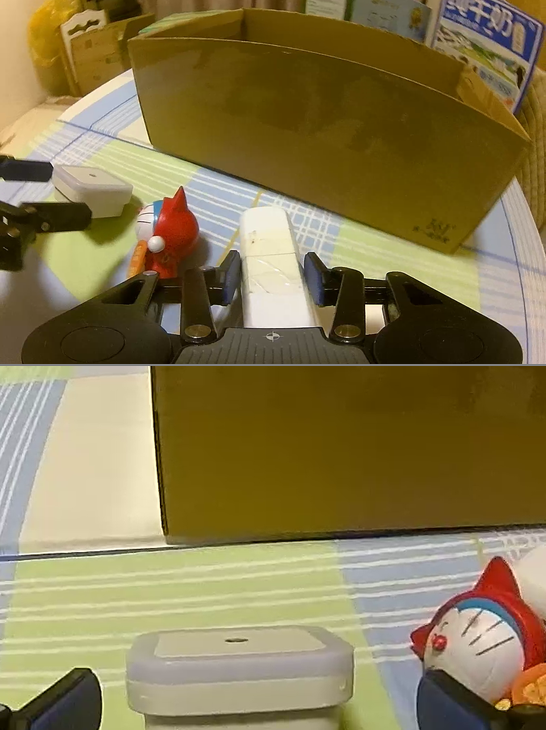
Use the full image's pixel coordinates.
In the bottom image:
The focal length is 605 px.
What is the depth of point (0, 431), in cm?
33.8
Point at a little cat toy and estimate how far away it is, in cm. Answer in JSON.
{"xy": [491, 644], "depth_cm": 18.2}
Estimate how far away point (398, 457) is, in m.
0.250
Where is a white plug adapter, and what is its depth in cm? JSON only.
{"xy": [241, 690], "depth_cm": 15.1}
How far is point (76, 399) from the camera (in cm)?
36.5
